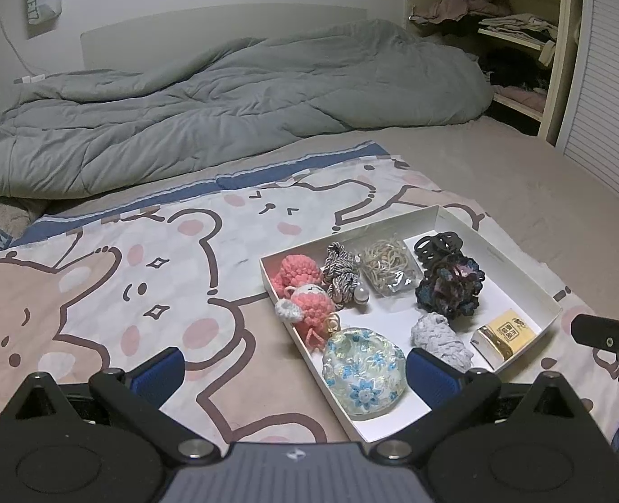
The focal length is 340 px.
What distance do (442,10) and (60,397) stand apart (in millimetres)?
1647

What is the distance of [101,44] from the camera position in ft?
2.826

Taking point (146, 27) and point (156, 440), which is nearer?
point (156, 440)

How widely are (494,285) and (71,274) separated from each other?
679 mm

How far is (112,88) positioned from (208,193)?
60.2 centimetres

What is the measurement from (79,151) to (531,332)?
0.917 metres

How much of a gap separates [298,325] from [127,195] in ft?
1.825

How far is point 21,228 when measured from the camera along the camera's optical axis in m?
0.550

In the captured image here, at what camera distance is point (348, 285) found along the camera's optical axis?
1.361 feet

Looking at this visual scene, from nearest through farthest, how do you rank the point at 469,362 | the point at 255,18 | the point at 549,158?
the point at 469,362 → the point at 549,158 → the point at 255,18

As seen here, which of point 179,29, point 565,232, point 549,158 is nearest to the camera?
point 565,232

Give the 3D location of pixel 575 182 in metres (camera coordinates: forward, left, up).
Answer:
(0.754, -0.797, 0.220)

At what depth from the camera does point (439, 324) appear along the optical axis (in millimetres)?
347

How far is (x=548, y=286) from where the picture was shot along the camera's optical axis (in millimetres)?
419

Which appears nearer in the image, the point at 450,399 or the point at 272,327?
the point at 450,399

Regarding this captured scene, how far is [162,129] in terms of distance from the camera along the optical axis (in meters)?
0.728

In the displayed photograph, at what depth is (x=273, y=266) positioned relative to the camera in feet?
1.432

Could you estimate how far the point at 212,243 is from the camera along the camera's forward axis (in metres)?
0.523

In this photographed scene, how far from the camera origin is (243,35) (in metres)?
1.089

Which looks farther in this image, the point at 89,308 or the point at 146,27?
the point at 146,27

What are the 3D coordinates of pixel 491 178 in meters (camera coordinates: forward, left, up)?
(0.745, -0.461, 0.188)

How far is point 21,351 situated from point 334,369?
0.445 m

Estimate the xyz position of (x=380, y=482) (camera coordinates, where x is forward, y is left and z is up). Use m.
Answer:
(0.049, -0.013, -0.042)
